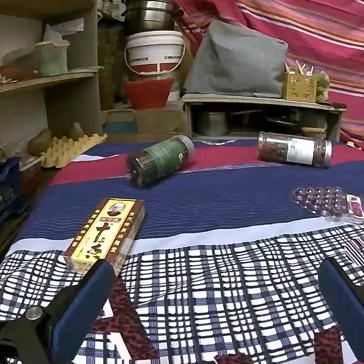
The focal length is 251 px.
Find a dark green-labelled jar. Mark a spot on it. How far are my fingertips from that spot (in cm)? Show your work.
Where the fingertips would meet: at (214, 257), depth: about 13.1 cm
Dark green-labelled jar: at (161, 160), depth: about 39.6 cm
Forward = object depth - fingertip depth = 39.6 - 13.1 = 26.5 cm
Right of the fingertips: about -8.6 cm
Down from the fingertips: about -8.7 cm
Distance = sqrt(forward^2 + right^2 + down^2) = sqrt(26.5^2 + (-8.6)^2 + (-8.7)^2) = 29.2 cm
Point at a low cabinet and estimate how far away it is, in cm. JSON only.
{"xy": [263, 112], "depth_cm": 118.5}
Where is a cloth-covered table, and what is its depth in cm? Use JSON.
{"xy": [215, 197], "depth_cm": 36.9}
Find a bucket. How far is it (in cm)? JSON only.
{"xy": [156, 51], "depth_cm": 104.9}
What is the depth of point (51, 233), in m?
0.272
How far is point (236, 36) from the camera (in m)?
1.011
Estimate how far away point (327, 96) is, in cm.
121.7
